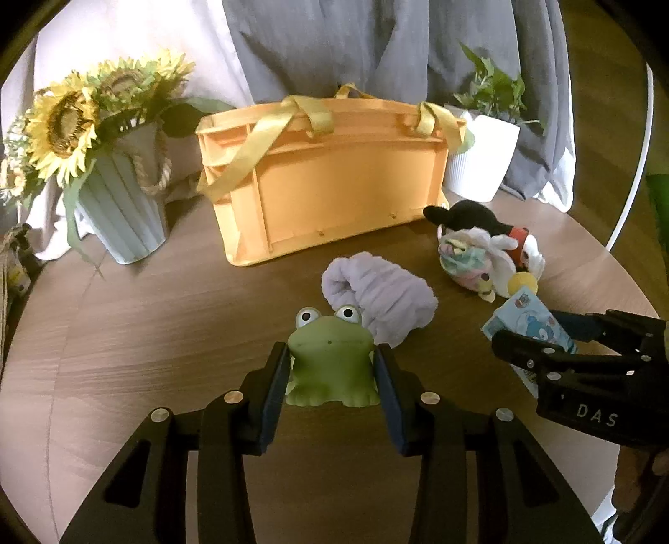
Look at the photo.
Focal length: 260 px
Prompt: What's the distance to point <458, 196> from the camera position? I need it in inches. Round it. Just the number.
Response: 15

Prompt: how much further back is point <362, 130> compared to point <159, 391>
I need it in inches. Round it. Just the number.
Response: 2

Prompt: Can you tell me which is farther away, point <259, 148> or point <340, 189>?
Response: point <340, 189>

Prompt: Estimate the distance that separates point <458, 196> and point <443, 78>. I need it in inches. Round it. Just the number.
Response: 10

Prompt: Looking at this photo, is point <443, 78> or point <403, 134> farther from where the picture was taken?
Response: point <443, 78>

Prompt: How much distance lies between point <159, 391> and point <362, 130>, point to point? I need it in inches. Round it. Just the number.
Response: 11

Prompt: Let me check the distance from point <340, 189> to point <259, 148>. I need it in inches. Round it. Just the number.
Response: 4

